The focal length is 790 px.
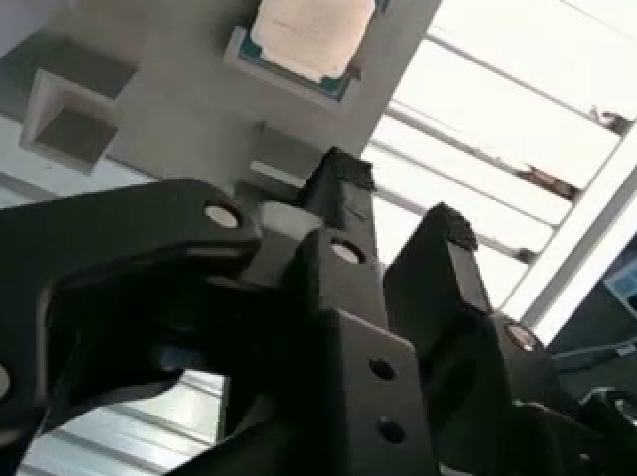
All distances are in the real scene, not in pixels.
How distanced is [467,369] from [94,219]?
0.199 feet

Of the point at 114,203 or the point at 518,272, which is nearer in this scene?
the point at 114,203

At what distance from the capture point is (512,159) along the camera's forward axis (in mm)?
374

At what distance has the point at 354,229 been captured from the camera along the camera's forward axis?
0.442 feet

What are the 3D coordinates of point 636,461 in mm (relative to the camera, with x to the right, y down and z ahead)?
(45, 32, 109)

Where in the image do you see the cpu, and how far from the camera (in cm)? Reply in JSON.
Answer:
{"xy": [314, 22], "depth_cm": 32.4}

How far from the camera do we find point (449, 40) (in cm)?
34.6

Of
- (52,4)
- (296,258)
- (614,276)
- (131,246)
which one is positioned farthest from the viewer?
(614,276)

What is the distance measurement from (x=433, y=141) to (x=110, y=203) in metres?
0.282

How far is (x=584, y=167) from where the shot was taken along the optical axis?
37.2 centimetres

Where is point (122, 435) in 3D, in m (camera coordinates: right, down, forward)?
(-0.120, 0.121, 0.481)

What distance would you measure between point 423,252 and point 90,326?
76 millimetres

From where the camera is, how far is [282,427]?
3.46 inches

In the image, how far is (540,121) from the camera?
362 mm

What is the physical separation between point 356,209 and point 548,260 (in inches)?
10.97

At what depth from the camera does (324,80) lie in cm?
34.0

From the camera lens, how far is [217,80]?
0.355m

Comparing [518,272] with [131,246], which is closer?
[131,246]
